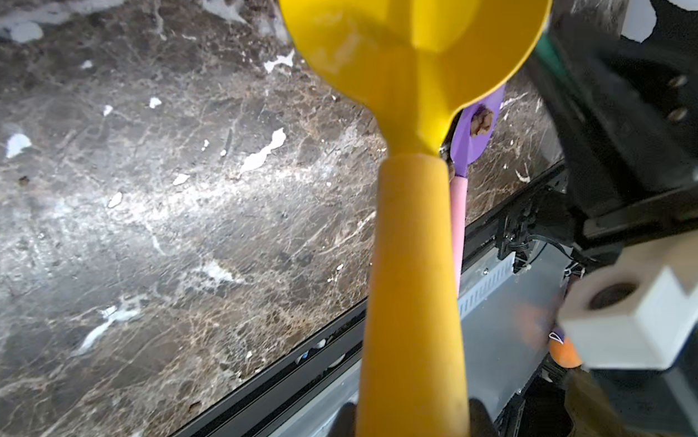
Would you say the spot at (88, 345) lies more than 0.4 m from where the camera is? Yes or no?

no

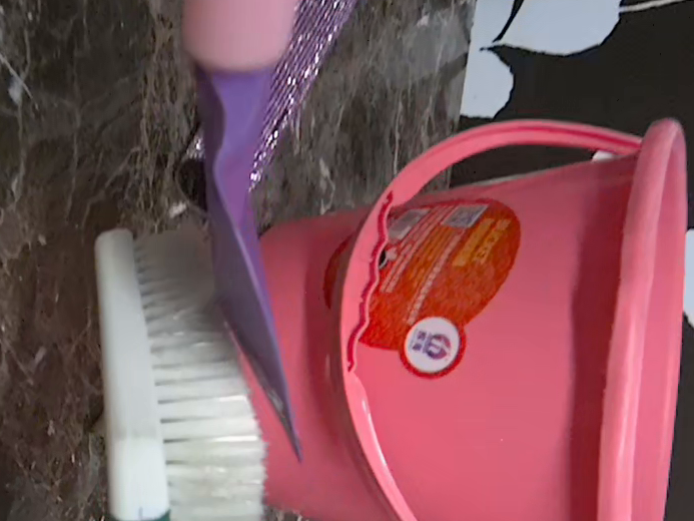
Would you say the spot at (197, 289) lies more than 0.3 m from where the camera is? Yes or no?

no

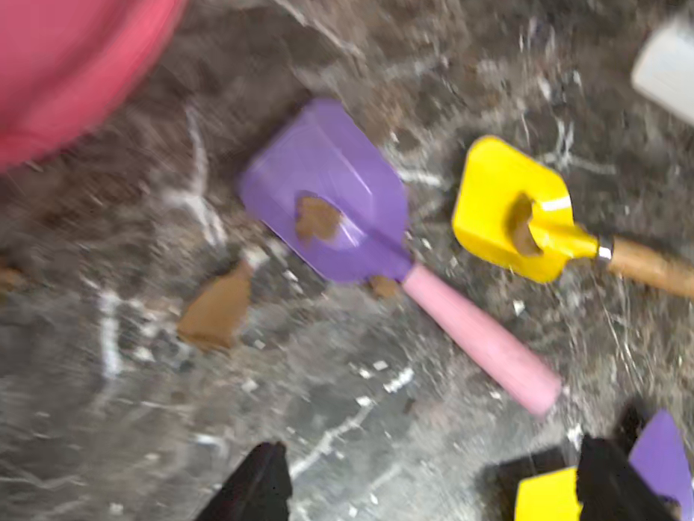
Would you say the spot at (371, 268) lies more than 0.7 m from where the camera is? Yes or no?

no

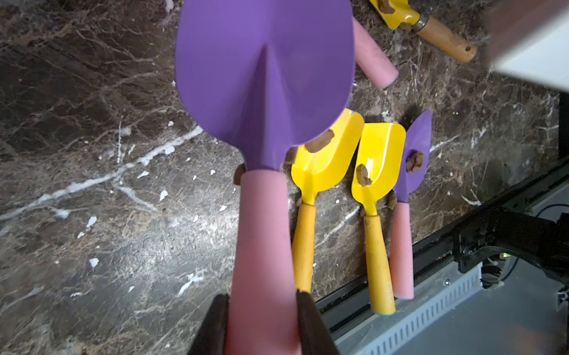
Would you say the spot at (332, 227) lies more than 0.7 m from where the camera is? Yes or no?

no

